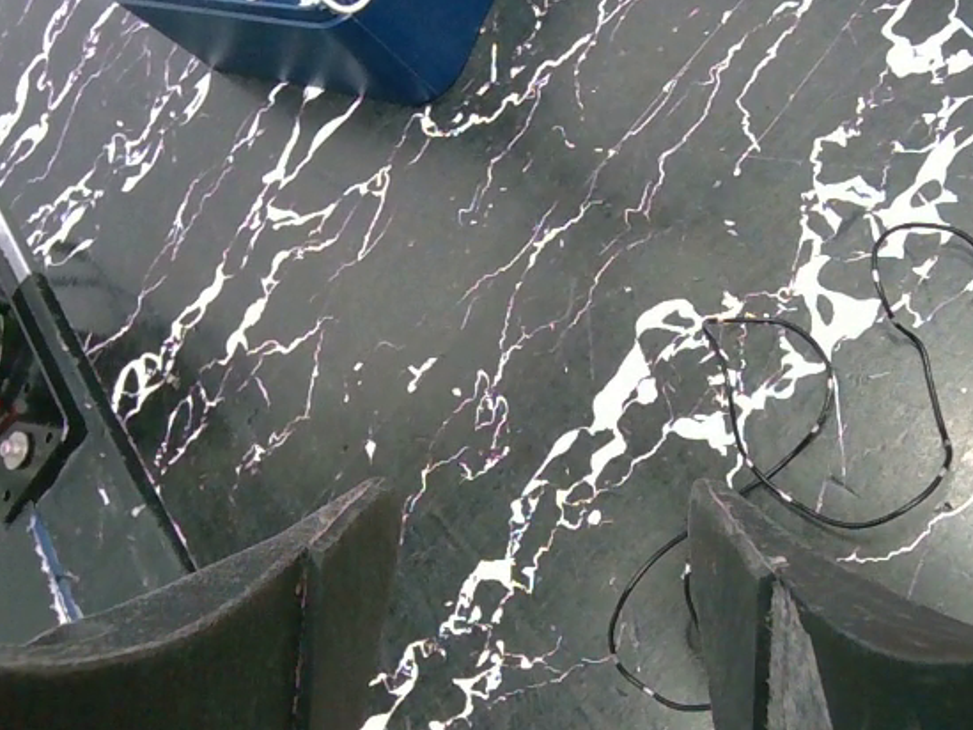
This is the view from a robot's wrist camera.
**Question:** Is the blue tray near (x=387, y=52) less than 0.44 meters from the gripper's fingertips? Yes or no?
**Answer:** Yes.

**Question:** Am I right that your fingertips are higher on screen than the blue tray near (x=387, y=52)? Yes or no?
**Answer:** No.

